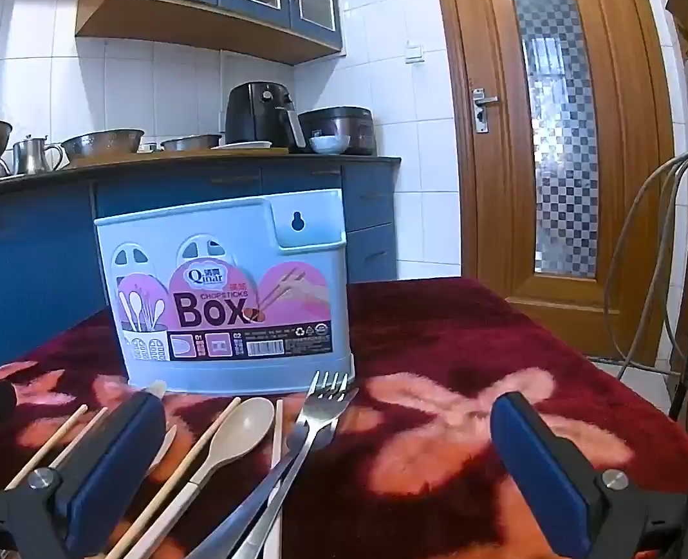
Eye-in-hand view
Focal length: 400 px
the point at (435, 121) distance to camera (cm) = 151
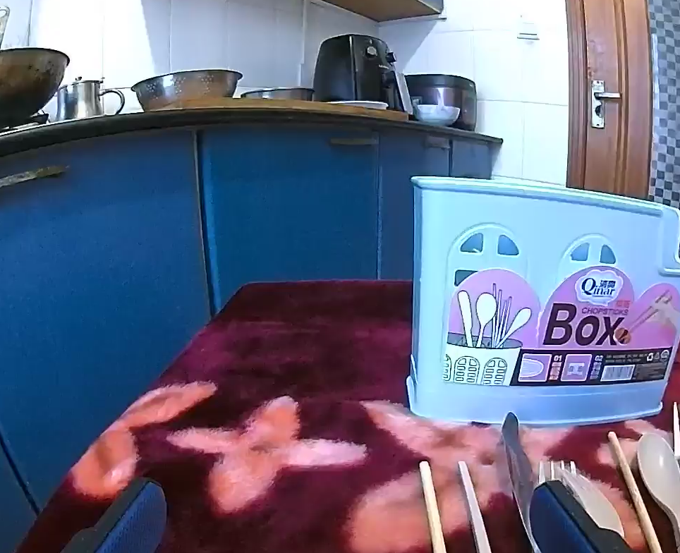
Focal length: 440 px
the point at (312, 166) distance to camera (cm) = 80
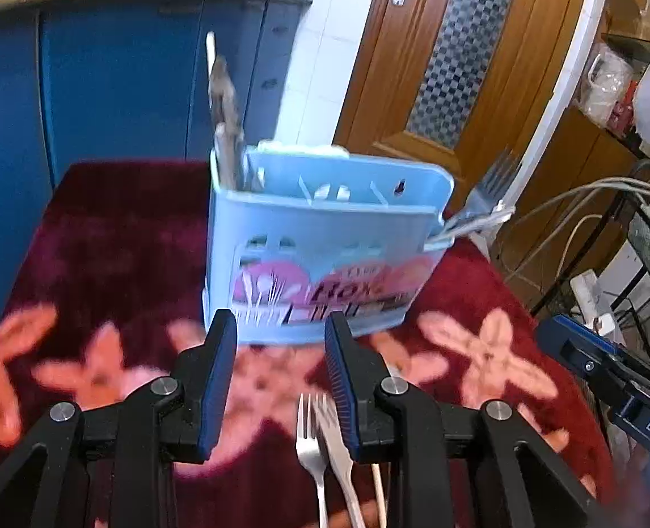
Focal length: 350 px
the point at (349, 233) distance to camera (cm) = 22
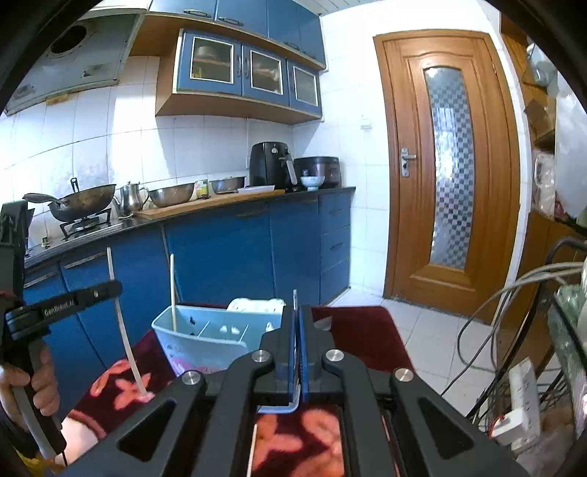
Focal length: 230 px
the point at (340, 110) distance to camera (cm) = 137
